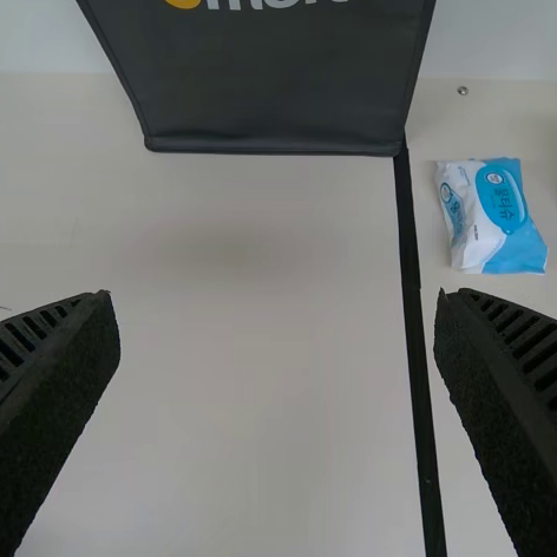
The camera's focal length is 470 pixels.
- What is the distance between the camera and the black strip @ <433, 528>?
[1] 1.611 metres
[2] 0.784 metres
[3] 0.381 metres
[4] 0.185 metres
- [3]
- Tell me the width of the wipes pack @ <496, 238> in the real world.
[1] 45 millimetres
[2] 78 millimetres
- [2]
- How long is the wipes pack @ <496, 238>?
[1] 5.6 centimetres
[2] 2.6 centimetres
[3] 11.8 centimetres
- [3]
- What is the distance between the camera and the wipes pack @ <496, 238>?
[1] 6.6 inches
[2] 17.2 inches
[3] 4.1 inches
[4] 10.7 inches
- [2]
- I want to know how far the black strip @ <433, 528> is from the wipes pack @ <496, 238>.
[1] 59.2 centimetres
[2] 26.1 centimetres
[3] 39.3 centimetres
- [2]
